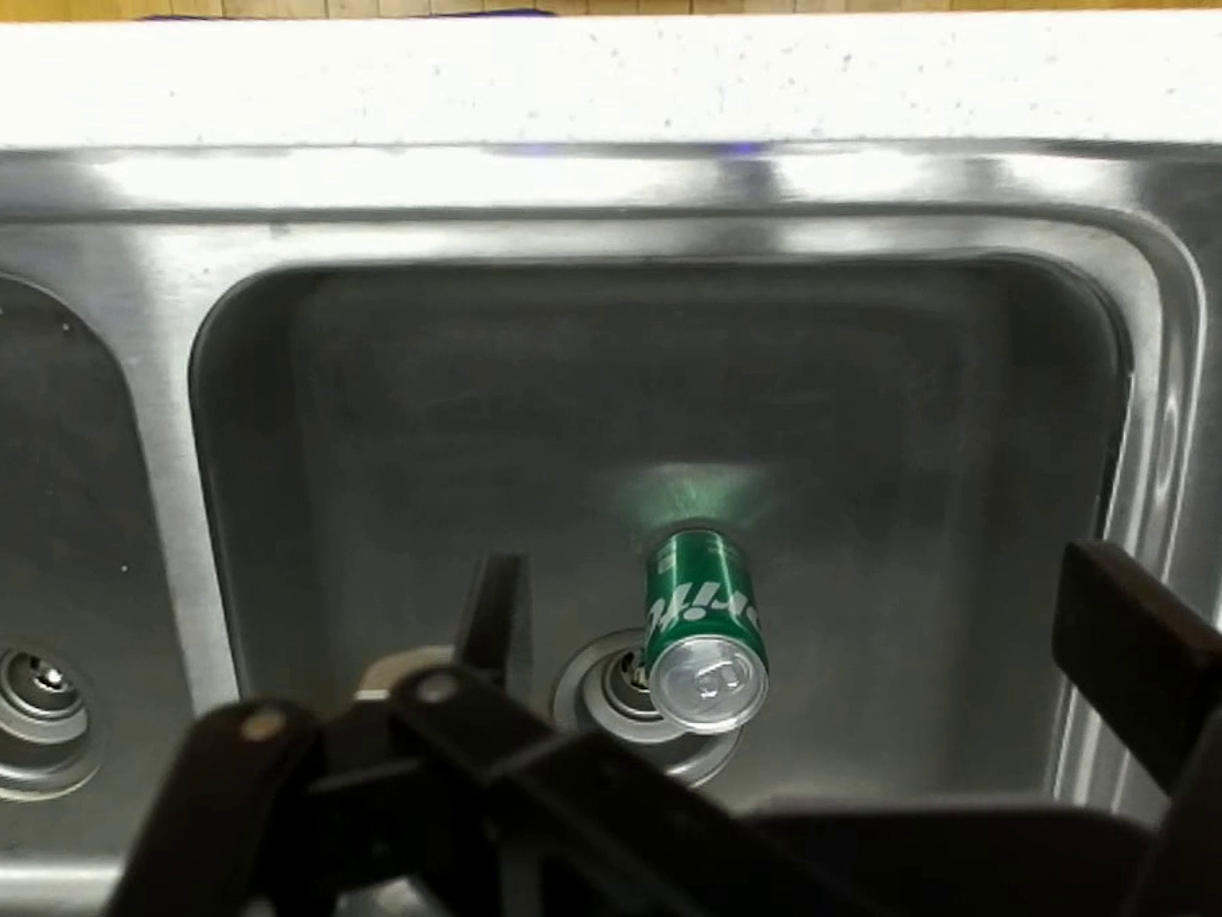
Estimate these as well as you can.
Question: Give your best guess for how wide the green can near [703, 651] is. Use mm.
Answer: 51 mm

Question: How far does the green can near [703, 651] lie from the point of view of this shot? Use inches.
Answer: 17.0 in

